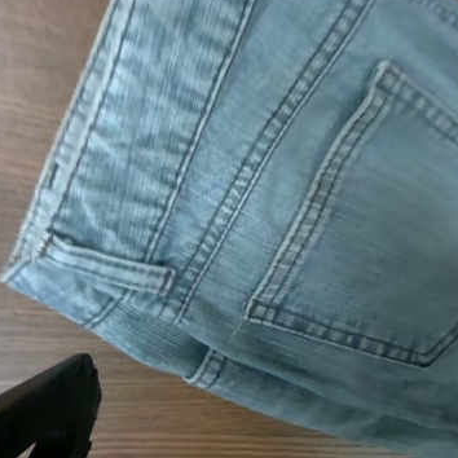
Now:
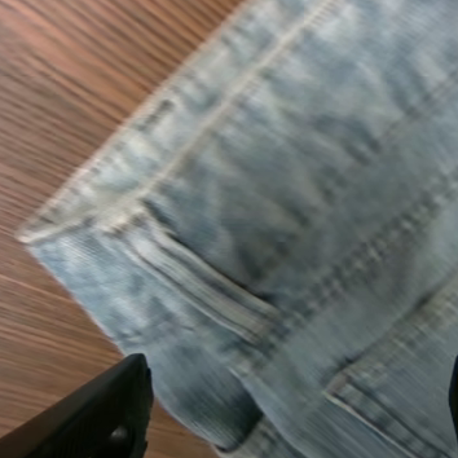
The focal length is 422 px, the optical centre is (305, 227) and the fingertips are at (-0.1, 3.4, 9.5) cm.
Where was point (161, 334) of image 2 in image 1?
[110, 311]
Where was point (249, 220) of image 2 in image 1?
[121, 218]
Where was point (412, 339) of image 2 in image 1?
[293, 260]
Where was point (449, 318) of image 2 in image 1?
[314, 236]
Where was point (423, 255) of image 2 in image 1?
[271, 198]
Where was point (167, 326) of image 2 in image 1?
[112, 304]
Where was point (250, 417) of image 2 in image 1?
[201, 350]
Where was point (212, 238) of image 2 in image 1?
[102, 237]
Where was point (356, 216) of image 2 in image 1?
[200, 190]
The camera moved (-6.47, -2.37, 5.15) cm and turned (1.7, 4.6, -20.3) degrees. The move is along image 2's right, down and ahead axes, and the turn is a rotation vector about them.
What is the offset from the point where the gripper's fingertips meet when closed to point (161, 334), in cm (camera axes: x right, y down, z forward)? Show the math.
Same point in image 1: (110, 311)
Lens distortion: small
Corrected for the turn = (110, 311) rotated by (-1.7, -4.6, 20.3) degrees = (46, 245)
Shift in x = 46 − 161 = -115 px
Pixels from centre = 46 − 305 = -259 px
Depth = (focal length × move right − pixels from centre × move ahead) ÷ shift = (422 × (-6.47) − (-259) × 5.15) ÷ (-115) = (-2730.34 − (-1333.85)) ÷ (-115) = -1396.49 ÷ (-115) = 12.1 cm
Right of the camera = (x − centre x) × depth ÷ focal length = (161 − 305) × 12.1 ÷ 422 = -4.1 cm
Down from the camera = (y − centre y) × depth ÷ focal length = (334 − 227) × 12.1 ÷ 422 = 3.1 cm
From the fingertips = (right, down, depth) − fingertips = (-4.1, 3.1, 12.1) − (-0.1, 3.4, 9.5) = (-4.0, -0.3, 2.6) cm
Between the fingers? no
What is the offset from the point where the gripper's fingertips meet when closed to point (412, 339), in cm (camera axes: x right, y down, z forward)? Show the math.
Same point in image 1: (293, 260)
Lens distortion: small
Corrected for the turn = (293, 260) rotated by (-1.7, -4.6, 20.3) degrees = (247, 260)
Shift in x = 247 − 412 = -165 px
Pixels from centre = 247 − 305 = -58 px
Depth = (focal length × move right − pixels from centre × move ahead) ÷ shift = (422 × (-6.47) − (-58) × 5.15) ÷ (-165) = (-2730.34 − (-298.7)) ÷ (-165) = -2431.64 ÷ (-165) = 14.7 cm
Right of the camera = (x − centre x) × depth ÷ focal length = (412 − 305) × 14.7 ÷ 422 = 3.7 cm
Down from the camera = (y − centre y) × depth ÷ focal length = (339 − 227) × 14.7 ÷ 422 = 3.9 cm
From the fingertips = (right, down, depth) − fingertips = (3.7, 3.9, 14.7) − (-0.1, 3.4, 9.5) = (3.8, 0.5, 5.2) cm
Between the fingers? no
